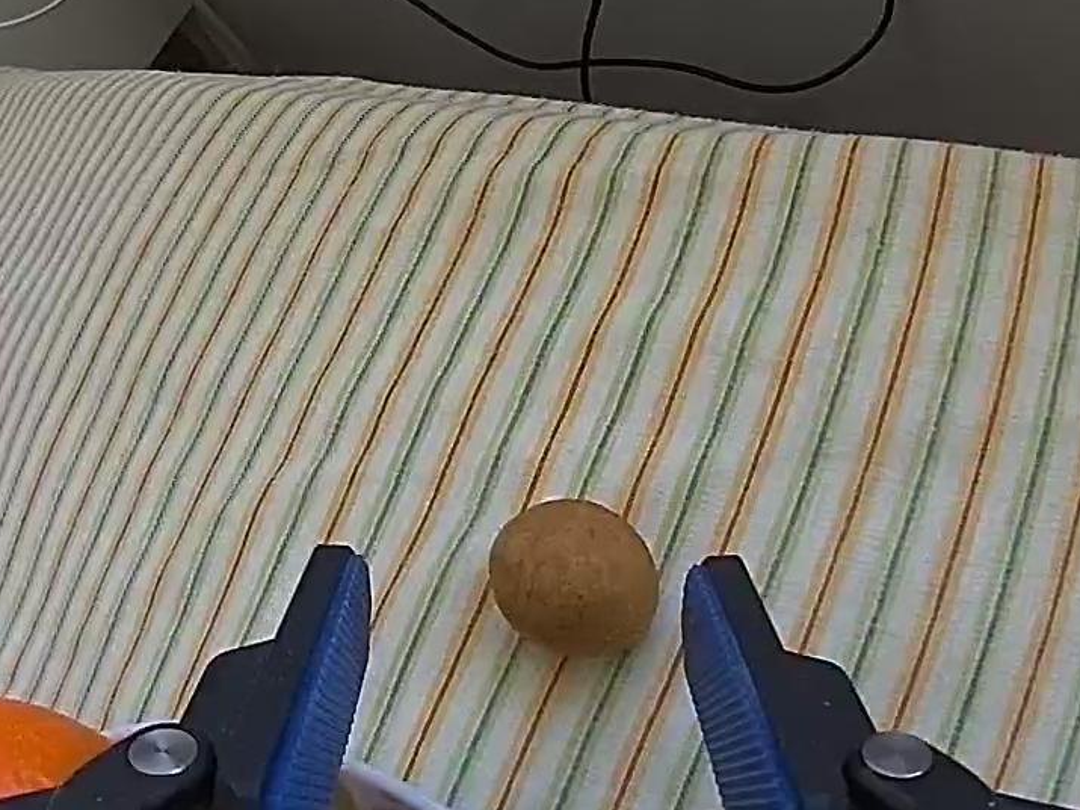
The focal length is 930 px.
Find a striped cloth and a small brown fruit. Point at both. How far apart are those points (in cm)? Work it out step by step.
Striped cloth: at (1038, 446), depth ≈ 13.9 cm
Small brown fruit: at (573, 597), depth ≈ 14.3 cm
Gap in the image plane ≈ 8.3 cm
Depth gap = 14.3 - 13.9 = 0.4 cm
Distance = sqrt(gap in the image plane^2 + depth gap^2) = sqrt(8.3^2 + 0.4^2) = 8.3 cm
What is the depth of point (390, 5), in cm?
43.3
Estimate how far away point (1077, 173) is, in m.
0.155
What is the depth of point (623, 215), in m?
0.191
